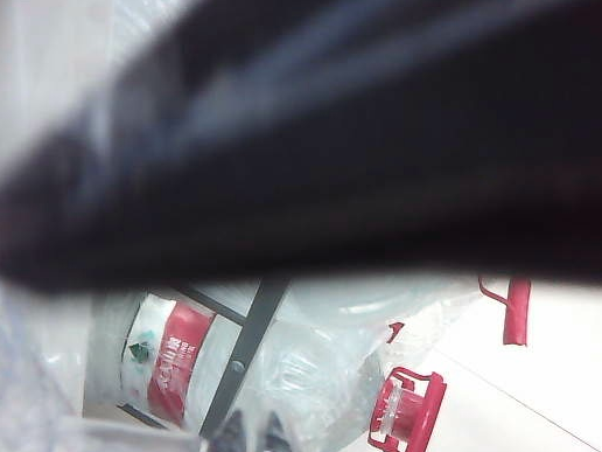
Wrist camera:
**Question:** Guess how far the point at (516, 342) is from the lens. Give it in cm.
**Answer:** About 46.8 cm.

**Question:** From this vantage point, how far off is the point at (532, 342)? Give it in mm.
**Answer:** About 1169 mm from the camera.

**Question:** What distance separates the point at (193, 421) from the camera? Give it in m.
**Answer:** Close to 0.644 m.

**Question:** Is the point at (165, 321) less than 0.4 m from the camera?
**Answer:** no

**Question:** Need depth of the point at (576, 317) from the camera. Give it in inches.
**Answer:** It's 49.9 in away.

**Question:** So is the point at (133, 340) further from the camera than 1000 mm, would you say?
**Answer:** no

